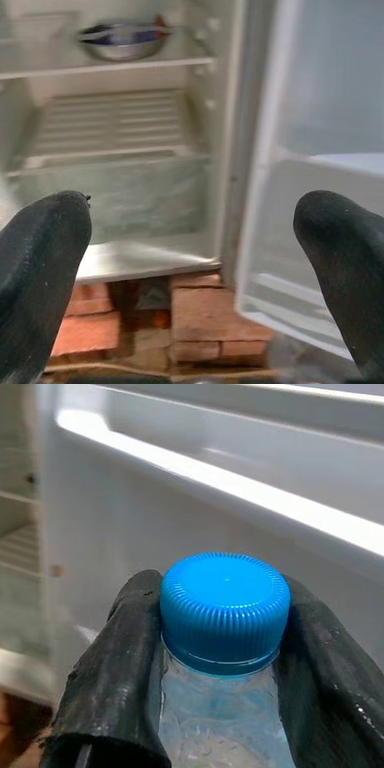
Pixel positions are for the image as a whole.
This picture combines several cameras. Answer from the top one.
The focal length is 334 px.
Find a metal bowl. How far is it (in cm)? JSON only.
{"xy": [122, 40], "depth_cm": 50.9}
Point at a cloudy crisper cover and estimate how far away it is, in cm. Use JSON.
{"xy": [116, 198], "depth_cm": 70.0}
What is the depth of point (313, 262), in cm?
9.5
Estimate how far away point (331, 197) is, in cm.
9.2
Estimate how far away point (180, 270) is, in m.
0.741
